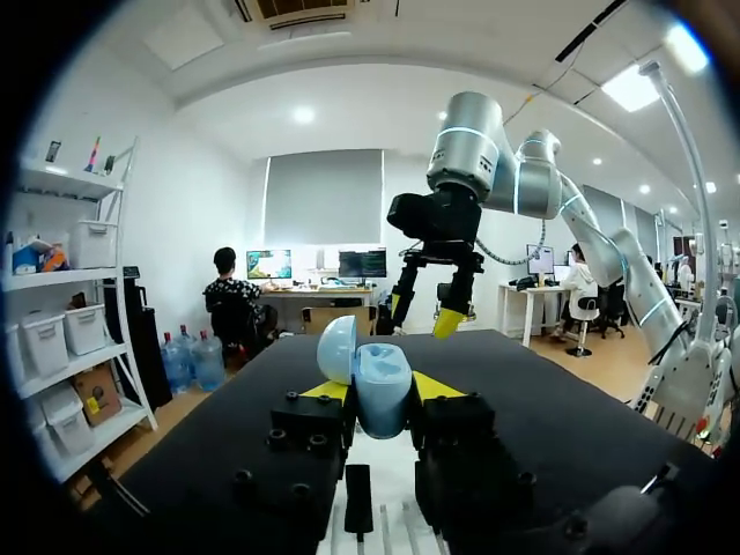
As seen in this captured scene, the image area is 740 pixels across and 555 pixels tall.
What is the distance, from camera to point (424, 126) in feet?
7.273

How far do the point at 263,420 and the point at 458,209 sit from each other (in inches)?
15.27

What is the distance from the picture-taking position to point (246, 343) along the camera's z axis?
1.928 m

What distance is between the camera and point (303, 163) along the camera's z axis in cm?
280.8

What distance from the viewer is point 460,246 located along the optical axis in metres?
0.264

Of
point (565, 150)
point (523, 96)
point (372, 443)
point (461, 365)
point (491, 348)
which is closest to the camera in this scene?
point (372, 443)

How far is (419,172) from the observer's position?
2.872 m

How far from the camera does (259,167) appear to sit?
2.800 m

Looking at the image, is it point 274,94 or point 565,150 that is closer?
point 274,94

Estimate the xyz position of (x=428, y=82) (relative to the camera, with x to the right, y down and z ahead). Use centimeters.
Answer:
(38.5, -164.6, 148.2)

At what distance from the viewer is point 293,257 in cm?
285.6

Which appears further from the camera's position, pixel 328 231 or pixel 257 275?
pixel 328 231

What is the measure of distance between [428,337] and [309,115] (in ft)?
7.787

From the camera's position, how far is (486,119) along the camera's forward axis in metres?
0.270

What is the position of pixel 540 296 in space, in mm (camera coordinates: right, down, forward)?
(2112, 190, 2743)

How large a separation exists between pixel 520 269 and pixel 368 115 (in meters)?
2.521

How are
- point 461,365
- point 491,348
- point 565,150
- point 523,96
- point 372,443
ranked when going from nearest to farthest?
point 372,443 < point 461,365 < point 491,348 < point 523,96 < point 565,150

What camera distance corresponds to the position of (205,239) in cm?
206.0

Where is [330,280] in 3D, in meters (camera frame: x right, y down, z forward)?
(-0.582, -0.021, 2.716)

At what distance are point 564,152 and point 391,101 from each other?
2281 mm

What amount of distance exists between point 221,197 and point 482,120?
9.603 ft

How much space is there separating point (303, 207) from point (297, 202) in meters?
0.106

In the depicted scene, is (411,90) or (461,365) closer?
(461,365)
